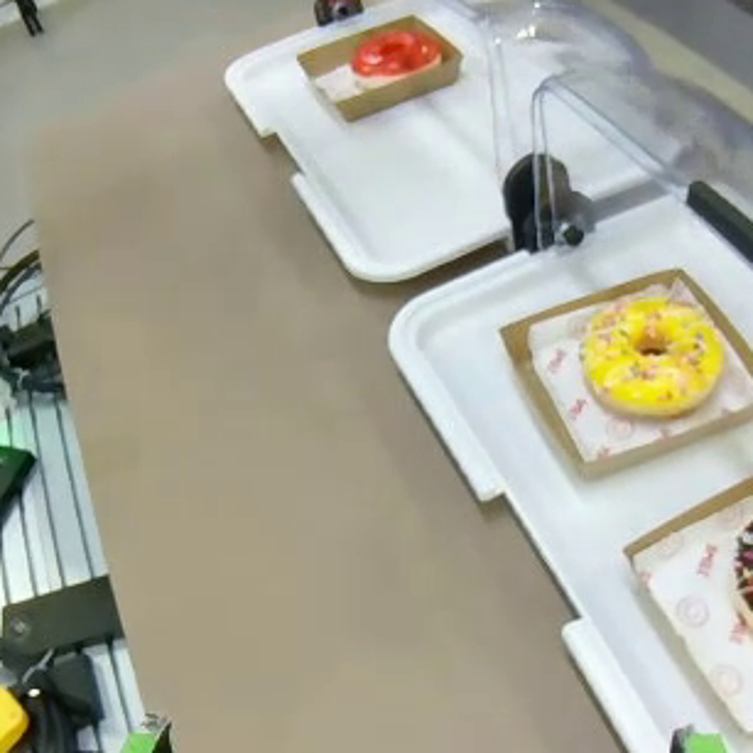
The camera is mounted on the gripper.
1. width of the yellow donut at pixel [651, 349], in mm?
I'd say 92 millimeters.
